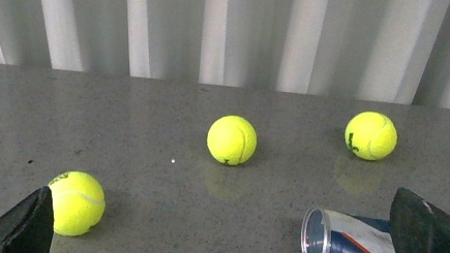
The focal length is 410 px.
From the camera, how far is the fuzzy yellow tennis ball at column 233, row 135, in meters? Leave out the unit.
0.537
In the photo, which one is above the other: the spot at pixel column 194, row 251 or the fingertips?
the fingertips
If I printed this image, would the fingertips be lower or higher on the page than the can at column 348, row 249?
higher
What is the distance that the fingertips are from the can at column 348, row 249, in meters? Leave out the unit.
0.324
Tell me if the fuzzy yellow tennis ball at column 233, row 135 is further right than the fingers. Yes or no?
yes
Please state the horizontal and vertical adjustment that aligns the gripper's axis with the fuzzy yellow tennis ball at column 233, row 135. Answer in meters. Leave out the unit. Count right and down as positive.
(0.060, 0.218)
